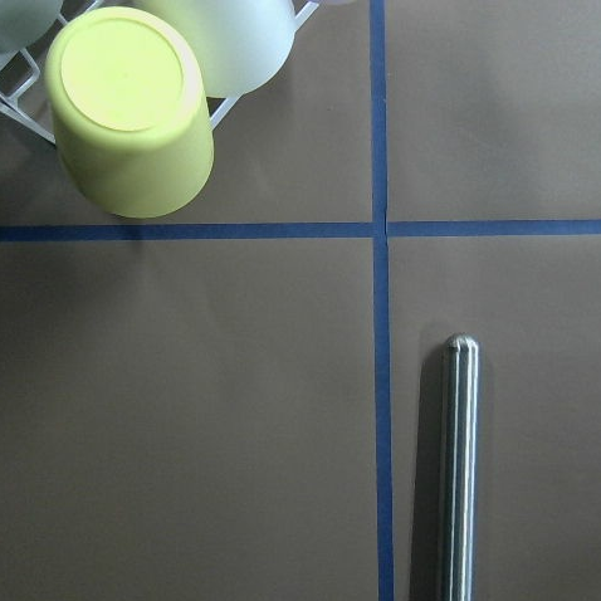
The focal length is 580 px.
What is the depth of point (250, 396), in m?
0.373
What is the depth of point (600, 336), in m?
0.380
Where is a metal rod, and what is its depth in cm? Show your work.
Location: (460, 355)
Edges: (441, 468), (475, 469)
Size in pixels = √((475 - 441)² + (469 - 468)²) = 34 px
Physical size ≈ 2.1 cm
Depth = focal length · physical size / size in pixels = 580 · 2.1 / 34 = 35.8 cm
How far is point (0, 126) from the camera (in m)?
0.369
